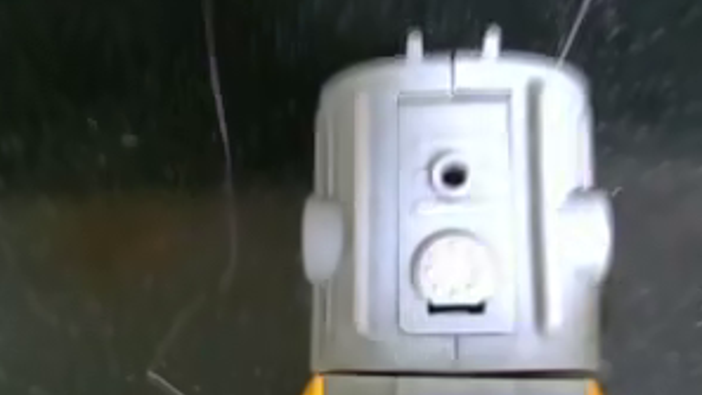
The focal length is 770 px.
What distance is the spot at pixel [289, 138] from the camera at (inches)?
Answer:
Approximately 7.8in.
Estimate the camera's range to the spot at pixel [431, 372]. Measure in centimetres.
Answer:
Approximately 11.0cm.
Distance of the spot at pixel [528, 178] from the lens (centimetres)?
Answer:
Approximately 11.3cm.
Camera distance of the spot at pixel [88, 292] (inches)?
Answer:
Approximately 7.5in.
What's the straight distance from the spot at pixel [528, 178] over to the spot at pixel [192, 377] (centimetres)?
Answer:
Approximately 10.6cm.
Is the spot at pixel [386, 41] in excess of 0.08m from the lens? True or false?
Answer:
True.
